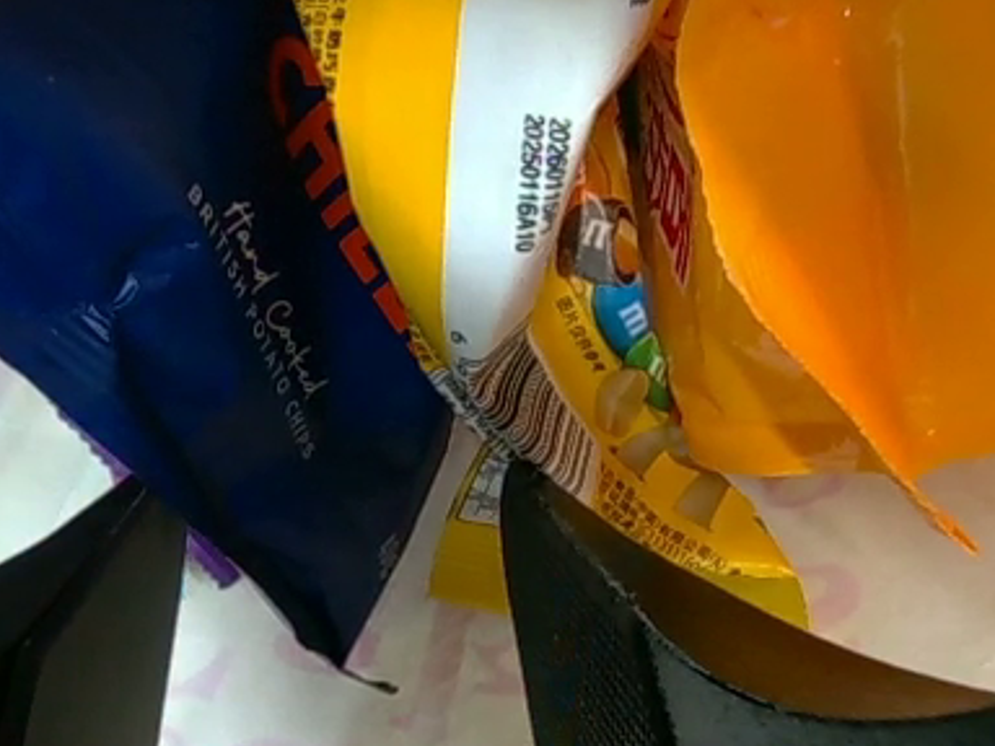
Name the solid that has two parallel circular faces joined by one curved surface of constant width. A cylinder
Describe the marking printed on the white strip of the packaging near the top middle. It has two rows of black printed digits and letters, running sideways down the strip.
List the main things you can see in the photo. There is a dark blue chip packet, a yellow and white packet with candy pictures, an orange packet, a bit of something purple, and black gripper fingers over a pale patterned surface.
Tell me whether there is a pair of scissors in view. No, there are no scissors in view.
How far must the arm move sideways so the gripper is aligned with the dark blue packet seen at <120, 226> (cm)? left 2.5 centimeters
